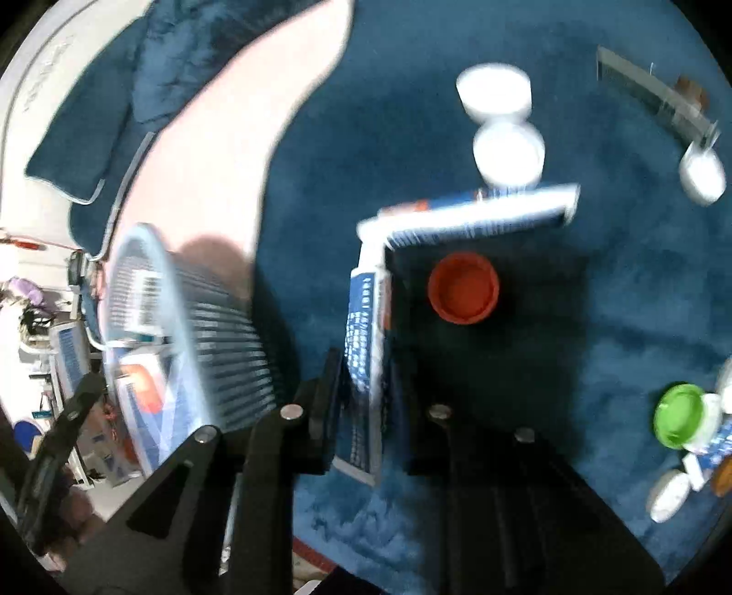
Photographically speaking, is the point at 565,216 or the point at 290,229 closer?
the point at 565,216

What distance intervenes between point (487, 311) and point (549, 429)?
0.197 ft

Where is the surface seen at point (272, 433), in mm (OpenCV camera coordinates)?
(-25, 37, 67)

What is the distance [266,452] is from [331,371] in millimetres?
42

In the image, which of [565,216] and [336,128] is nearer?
[565,216]

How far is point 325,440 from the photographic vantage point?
7.0cm

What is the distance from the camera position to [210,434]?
6.7cm

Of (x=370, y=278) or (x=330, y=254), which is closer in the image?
(x=370, y=278)

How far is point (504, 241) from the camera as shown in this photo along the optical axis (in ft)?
0.342

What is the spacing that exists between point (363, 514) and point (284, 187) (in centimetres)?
21.1

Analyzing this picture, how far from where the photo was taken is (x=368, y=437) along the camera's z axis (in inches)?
3.69

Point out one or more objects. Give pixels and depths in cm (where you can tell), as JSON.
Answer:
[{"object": "dark blue blanket", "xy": [595, 343], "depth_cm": 8.2}, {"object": "blue-and-white ointment tube", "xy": [363, 348], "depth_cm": 10.2}, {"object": "green cap", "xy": [677, 413]}, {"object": "red cap", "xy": [463, 288], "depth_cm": 10.6}, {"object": "basket", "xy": [182, 321]}]

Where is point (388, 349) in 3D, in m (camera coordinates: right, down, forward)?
(0.010, 0.019, 0.104)

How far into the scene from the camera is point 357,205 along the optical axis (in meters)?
0.142

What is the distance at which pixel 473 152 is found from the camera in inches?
4.41

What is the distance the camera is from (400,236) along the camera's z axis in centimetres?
11.5

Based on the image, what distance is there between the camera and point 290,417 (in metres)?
0.075

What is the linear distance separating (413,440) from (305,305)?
0.104 meters
